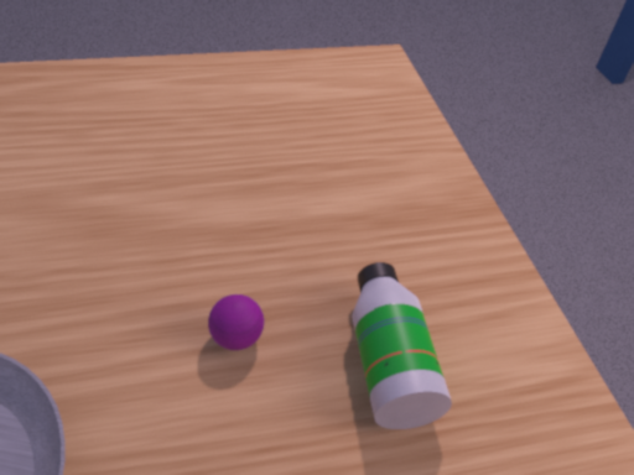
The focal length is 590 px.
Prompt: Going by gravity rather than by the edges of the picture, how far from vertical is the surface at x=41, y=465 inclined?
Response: 55°

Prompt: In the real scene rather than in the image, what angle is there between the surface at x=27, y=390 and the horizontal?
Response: 46°

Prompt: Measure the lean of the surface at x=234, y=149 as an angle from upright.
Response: 90°

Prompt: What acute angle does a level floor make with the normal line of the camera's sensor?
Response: 46°

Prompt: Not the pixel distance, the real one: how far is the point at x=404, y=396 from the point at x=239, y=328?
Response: 0.12 meters

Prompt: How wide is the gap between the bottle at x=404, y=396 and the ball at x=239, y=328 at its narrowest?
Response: 0.06 meters

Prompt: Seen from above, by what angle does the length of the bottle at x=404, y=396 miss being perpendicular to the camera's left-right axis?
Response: 12°

